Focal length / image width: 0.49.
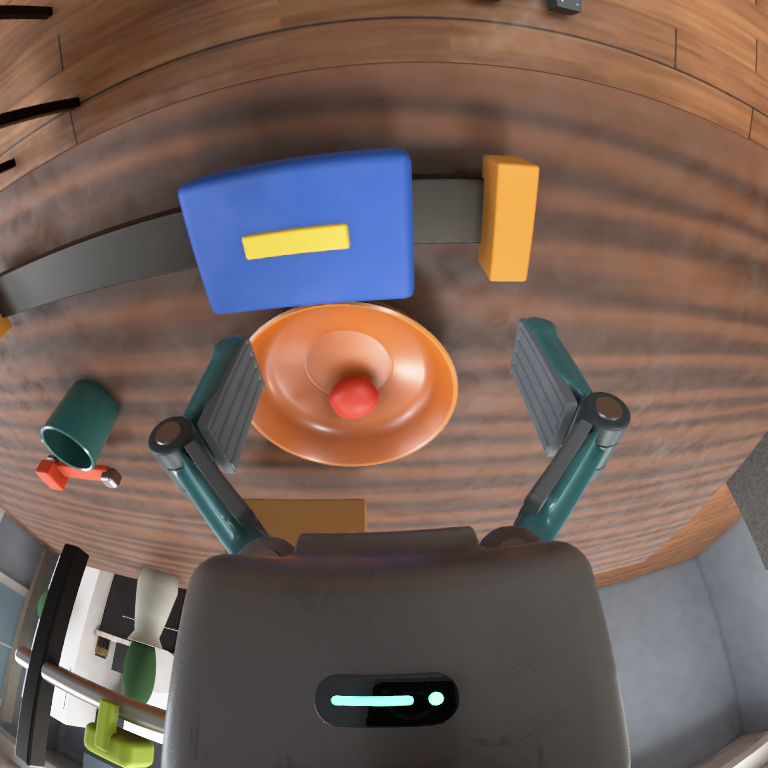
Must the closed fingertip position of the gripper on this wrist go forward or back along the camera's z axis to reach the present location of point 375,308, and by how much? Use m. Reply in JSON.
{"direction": "forward", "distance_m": 0.105}

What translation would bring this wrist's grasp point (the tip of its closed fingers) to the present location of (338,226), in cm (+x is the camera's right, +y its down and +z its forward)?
(-2.4, -7.1, 4.9)

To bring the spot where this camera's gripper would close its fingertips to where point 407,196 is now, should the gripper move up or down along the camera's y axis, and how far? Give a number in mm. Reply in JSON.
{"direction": "up", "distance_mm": 85}

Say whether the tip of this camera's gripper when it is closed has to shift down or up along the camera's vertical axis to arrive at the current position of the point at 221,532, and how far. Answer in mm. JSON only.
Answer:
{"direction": "down", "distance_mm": 48}

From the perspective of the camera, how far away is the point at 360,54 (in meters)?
0.659

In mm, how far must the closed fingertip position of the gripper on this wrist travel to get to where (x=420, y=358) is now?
180

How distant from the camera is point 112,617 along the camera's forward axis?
8.230ft

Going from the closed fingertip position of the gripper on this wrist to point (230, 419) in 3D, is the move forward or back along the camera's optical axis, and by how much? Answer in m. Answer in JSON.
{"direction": "back", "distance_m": 0.025}

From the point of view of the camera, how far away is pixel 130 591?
108.33 inches

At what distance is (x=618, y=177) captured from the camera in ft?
0.709

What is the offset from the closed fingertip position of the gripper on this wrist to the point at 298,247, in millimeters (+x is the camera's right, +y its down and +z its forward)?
(-47, -62, 56)

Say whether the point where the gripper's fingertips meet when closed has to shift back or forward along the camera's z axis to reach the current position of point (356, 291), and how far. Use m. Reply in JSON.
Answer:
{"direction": "forward", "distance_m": 0.078}

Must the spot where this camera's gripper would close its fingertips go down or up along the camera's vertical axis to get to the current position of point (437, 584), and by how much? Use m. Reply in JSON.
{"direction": "down", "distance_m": 0.042}

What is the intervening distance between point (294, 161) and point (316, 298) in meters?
0.081

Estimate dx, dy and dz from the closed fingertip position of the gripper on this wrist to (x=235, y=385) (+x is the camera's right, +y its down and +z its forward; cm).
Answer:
(-4.8, 1.3, -2.0)

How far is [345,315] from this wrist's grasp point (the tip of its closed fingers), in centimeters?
16.0

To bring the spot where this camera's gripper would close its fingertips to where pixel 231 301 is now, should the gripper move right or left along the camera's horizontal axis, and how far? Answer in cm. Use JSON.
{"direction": "left", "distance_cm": 9.4}

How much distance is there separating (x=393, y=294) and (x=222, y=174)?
12.0 cm

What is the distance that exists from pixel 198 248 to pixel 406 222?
0.393ft

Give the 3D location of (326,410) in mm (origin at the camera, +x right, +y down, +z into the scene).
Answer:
(-55, 26, 358)
